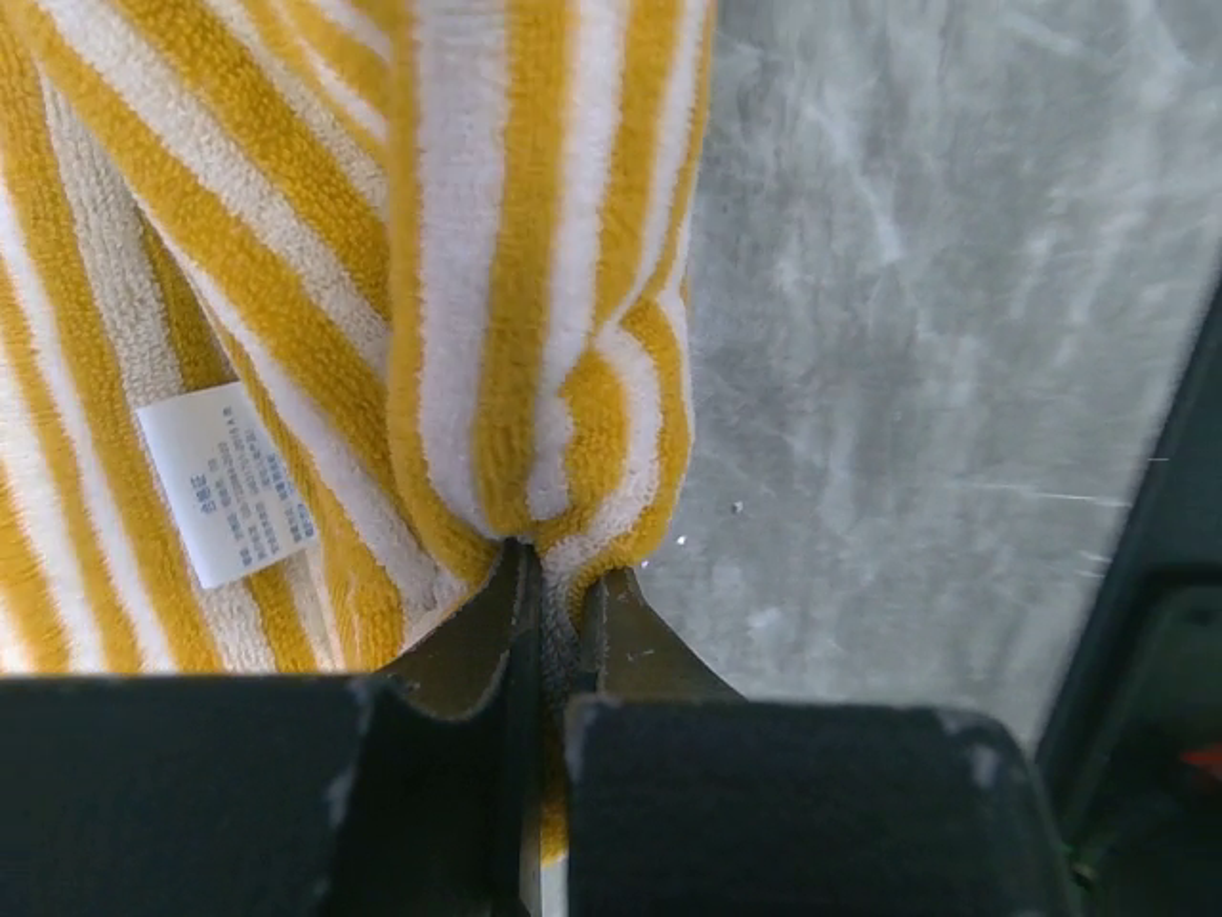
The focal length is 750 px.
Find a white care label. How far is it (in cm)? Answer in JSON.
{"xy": [239, 511], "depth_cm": 13.4}
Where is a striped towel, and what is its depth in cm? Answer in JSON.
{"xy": [392, 214], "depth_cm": 11.2}
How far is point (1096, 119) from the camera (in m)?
0.166
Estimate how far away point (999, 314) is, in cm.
17.9
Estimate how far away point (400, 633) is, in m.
0.142
